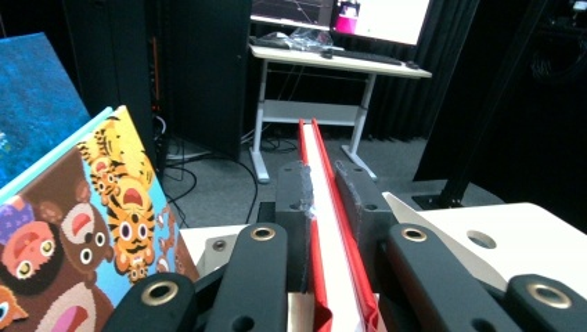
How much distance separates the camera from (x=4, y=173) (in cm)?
9.7

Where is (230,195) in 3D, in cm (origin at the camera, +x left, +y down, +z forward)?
(35.0, 16.4, 167.3)

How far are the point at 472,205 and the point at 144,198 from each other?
81.77 inches

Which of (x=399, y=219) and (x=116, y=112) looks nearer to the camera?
(x=116, y=112)

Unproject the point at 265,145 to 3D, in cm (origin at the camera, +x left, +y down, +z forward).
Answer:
(22.3, -15.9, 236.6)

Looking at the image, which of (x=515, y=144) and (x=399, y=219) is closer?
(x=399, y=219)

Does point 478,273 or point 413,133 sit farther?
point 413,133

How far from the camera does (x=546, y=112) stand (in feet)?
4.531

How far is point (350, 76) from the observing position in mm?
2331

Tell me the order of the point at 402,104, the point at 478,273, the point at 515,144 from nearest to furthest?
1. the point at 478,273
2. the point at 515,144
3. the point at 402,104

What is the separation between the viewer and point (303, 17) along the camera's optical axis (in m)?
2.016

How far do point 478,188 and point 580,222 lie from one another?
0.809m

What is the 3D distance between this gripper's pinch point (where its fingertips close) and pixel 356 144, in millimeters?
2254

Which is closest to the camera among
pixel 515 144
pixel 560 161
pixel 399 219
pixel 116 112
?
pixel 116 112

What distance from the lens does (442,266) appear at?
0.060 metres

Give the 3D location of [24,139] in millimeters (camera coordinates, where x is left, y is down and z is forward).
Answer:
(96, -10, 106)

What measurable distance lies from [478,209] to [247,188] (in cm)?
132.5

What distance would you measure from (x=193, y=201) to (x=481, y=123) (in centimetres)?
156.3

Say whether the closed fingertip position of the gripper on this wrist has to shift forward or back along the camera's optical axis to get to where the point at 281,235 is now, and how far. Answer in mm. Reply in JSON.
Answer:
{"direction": "back", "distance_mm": 42}

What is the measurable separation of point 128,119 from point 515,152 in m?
1.825

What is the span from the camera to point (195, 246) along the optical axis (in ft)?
1.327

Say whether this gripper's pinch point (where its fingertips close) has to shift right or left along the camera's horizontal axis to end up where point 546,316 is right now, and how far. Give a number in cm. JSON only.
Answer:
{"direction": "right", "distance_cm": 3.3}

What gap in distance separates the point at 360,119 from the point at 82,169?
2.224 meters

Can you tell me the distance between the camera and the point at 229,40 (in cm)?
154.3

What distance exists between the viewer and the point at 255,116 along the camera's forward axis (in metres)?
2.236

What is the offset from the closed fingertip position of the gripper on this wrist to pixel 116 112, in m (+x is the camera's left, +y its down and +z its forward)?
(0.096, -0.034, 0.032)

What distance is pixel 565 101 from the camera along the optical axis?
4.282ft
